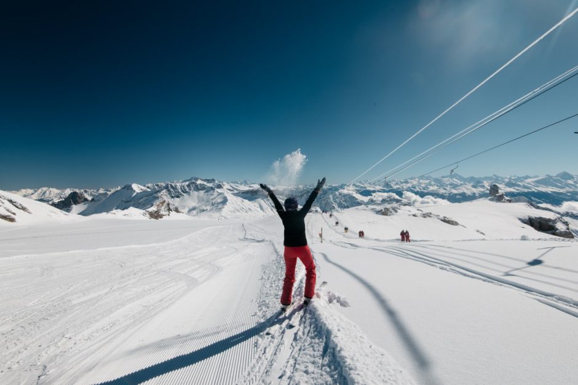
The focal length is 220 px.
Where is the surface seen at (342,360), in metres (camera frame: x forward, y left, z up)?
(2.46, -0.59, -1.85)

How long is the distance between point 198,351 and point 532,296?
5357 mm

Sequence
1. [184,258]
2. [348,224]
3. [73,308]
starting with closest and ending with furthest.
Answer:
[73,308], [184,258], [348,224]

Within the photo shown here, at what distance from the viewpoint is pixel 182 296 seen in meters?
6.01

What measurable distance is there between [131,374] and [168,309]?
2.28 meters

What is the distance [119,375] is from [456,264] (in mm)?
7560

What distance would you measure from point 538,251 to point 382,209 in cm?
5251

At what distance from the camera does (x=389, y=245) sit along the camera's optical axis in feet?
40.8

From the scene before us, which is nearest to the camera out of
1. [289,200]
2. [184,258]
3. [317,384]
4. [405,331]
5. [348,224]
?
[317,384]

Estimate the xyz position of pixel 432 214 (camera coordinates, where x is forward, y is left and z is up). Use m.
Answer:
(49.16, -31.52, -4.86)

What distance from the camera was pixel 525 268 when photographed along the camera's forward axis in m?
5.32

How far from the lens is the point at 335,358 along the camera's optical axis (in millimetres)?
2586

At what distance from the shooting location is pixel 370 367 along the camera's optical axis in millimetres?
2291

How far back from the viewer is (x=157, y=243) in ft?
60.2

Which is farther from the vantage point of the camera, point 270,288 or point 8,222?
point 8,222

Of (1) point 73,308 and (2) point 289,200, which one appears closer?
(2) point 289,200

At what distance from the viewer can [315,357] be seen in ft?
8.96

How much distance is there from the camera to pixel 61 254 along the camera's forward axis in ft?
41.4

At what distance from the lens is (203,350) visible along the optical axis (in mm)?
3299

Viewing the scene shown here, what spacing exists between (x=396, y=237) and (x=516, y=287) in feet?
105

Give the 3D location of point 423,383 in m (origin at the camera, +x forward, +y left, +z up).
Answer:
(2.03, -1.22, -1.73)

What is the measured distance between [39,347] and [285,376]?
4.51 m

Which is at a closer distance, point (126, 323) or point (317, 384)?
point (317, 384)
